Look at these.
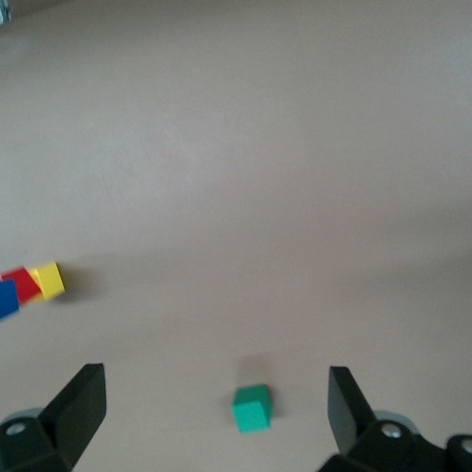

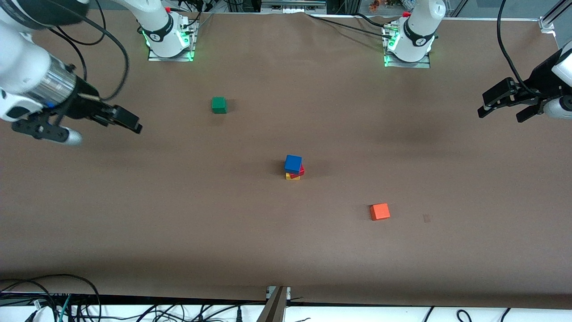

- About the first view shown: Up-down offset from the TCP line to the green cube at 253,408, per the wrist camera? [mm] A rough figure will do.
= down by 239
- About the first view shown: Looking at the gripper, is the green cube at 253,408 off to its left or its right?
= right
